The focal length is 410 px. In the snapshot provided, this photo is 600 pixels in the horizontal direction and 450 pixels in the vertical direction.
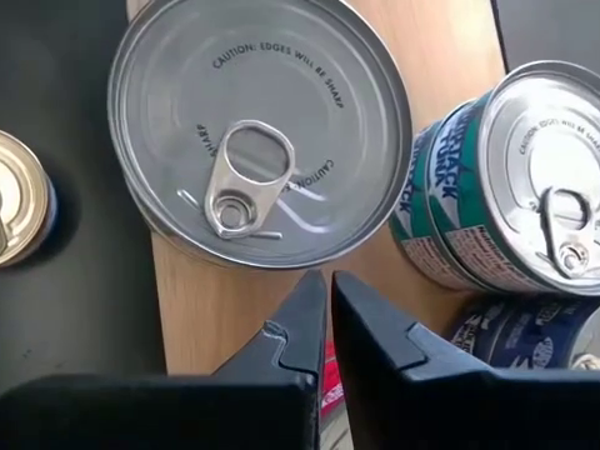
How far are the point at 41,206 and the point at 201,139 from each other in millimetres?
175

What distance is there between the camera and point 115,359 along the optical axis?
0.915 feet

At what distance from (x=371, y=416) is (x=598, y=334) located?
0.126 meters

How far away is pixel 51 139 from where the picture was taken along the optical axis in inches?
11.27

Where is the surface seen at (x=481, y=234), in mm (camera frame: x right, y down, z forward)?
(64, 3, 142)

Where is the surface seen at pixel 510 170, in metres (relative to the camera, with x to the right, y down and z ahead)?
(0.078, -0.020, 0.150)

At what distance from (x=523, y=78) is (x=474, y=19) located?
10.5 cm

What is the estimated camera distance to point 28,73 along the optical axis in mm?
288

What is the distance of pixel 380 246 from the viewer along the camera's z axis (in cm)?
19.5

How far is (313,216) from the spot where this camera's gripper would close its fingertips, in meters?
0.026

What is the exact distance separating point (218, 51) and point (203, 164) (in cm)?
3.4

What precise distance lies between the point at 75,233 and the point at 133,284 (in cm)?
5.3

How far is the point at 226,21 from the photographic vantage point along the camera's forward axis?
0.119m

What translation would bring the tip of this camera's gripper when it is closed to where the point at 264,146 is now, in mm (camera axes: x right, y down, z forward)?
(-20, -42, 11)

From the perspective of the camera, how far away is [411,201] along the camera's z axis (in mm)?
173

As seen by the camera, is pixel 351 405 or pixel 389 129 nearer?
pixel 351 405

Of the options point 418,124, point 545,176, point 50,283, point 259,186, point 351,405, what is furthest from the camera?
point 50,283

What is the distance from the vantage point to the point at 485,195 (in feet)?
0.460

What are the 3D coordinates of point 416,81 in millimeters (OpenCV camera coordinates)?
(63, -77, 218)

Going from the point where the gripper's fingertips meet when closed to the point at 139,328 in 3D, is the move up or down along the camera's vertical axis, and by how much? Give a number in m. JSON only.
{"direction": "down", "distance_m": 0.054}

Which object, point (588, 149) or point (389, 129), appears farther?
point (588, 149)

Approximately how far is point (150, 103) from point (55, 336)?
0.228m

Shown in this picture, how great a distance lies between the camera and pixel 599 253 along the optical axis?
155 mm

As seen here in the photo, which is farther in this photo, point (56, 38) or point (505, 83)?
point (56, 38)

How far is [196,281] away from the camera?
16.6 cm

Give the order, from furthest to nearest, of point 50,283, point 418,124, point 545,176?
1. point 50,283
2. point 418,124
3. point 545,176

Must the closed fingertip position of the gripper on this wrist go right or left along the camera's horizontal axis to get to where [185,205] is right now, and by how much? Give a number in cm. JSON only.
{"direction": "left", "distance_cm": 4.2}
